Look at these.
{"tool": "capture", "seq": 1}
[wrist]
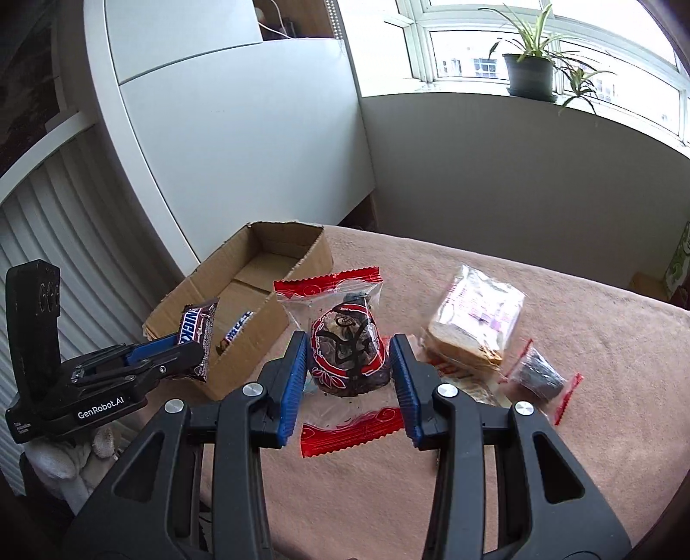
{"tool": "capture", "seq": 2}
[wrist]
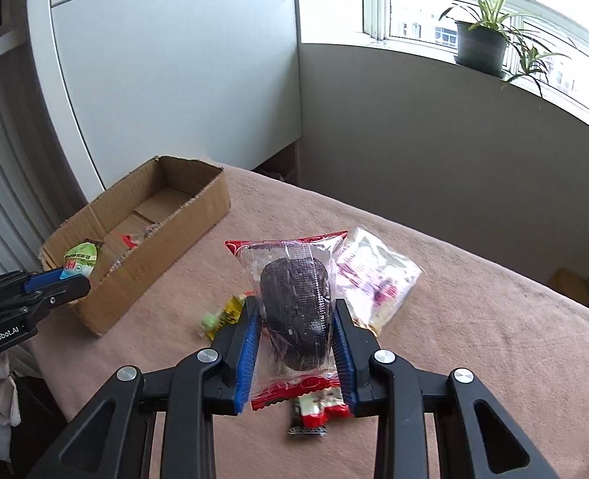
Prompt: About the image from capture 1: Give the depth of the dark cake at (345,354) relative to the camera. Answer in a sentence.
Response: The camera depth at the dark cake at (345,354) is 4.1 inches.

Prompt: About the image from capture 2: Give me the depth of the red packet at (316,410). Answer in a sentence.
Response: The camera is separated from the red packet at (316,410) by 6.8 inches.

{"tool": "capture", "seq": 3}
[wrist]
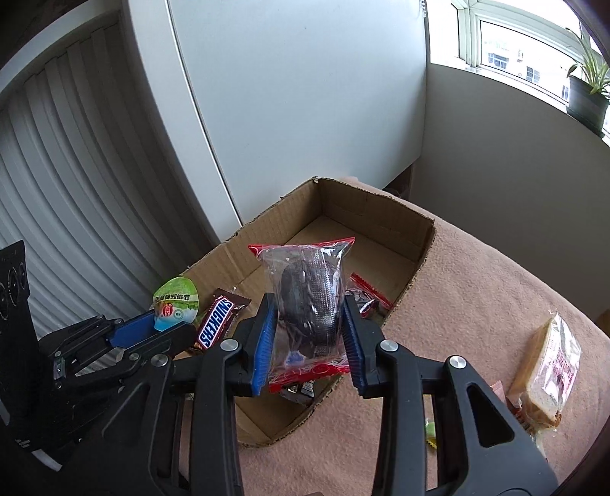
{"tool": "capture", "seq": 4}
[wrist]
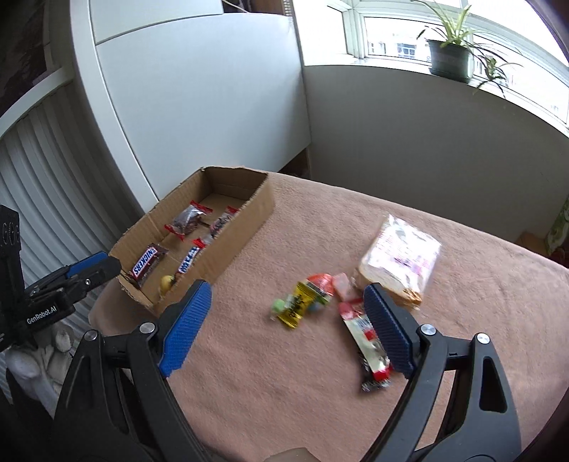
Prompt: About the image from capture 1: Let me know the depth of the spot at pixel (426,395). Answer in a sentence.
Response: The picture puts the spot at pixel (426,395) at a depth of 2.9 inches.

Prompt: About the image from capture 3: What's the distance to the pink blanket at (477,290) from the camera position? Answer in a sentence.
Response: Measured from the camera, the pink blanket at (477,290) is 8.3 inches away.

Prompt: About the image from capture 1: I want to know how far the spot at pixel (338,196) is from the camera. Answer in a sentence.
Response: In camera coordinates, the spot at pixel (338,196) has a depth of 28.1 inches.

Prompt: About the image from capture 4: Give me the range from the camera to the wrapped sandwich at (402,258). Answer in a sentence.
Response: The picture puts the wrapped sandwich at (402,258) at a depth of 8.5 inches.

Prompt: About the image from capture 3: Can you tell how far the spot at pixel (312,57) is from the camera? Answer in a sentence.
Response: Relative to the camera, the spot at pixel (312,57) sits at a depth of 9.8 inches.

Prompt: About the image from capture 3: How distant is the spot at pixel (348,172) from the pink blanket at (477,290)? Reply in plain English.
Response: Straight-line distance, the pink blanket at (477,290) to the spot at pixel (348,172): 12.3 inches.

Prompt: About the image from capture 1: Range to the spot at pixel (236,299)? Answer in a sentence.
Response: The camera is separated from the spot at pixel (236,299) by 14.7 inches.

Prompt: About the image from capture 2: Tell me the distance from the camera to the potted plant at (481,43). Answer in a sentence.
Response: In camera coordinates, the potted plant at (481,43) has a depth of 14.7 inches.

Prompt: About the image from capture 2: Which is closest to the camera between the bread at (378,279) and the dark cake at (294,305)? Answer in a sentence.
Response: Depth-wise, of the bread at (378,279) and the dark cake at (294,305), the nearer is the dark cake.

